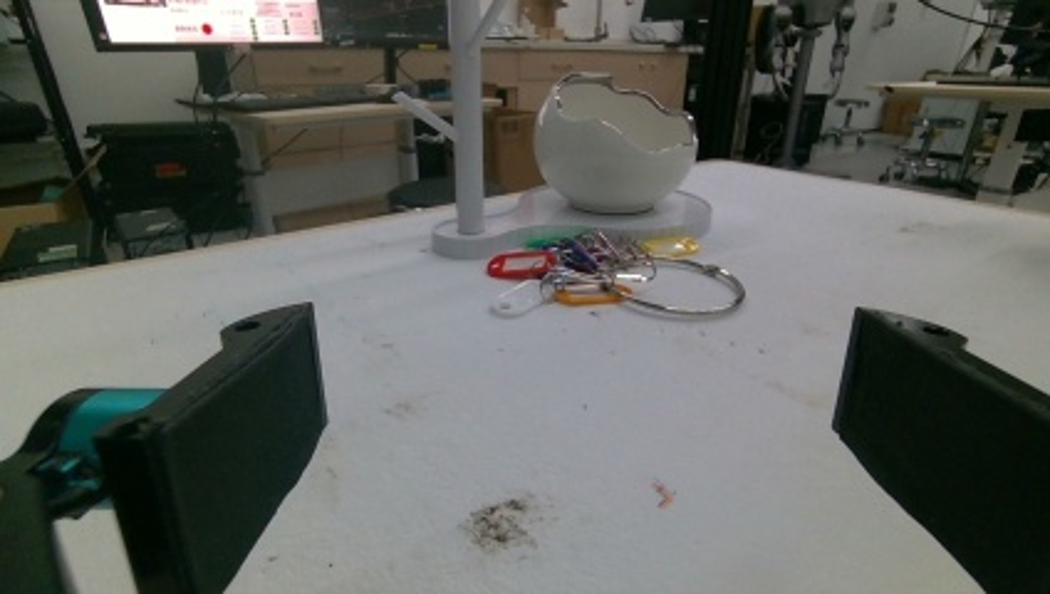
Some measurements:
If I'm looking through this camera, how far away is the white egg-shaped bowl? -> Seen from the camera, the white egg-shaped bowl lies at a depth of 399 mm.
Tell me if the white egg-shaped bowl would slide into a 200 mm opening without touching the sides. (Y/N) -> Y
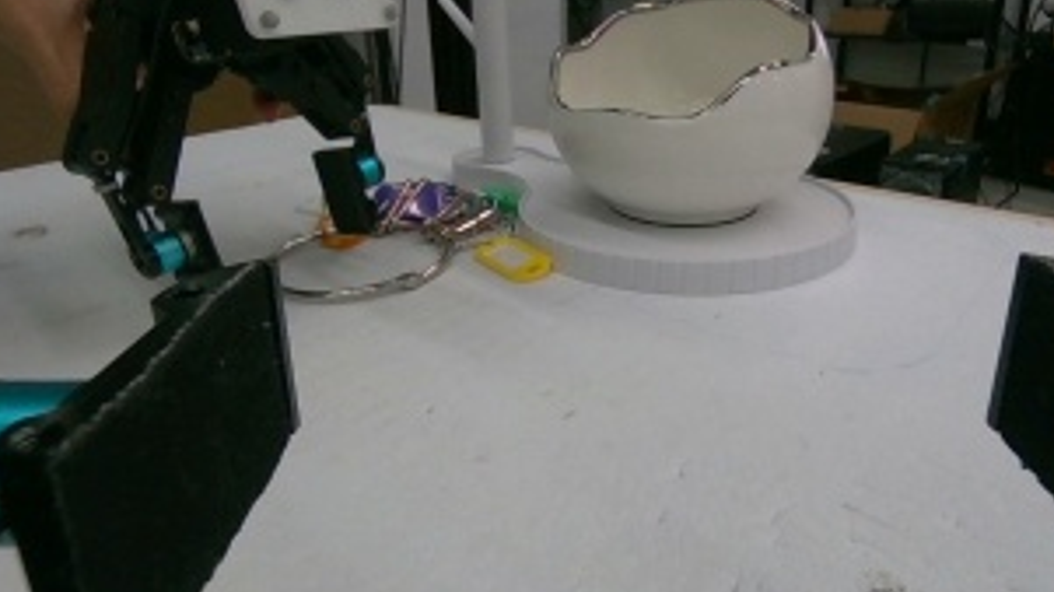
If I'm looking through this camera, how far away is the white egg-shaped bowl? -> Seen from the camera, the white egg-shaped bowl lies at a depth of 403 mm.
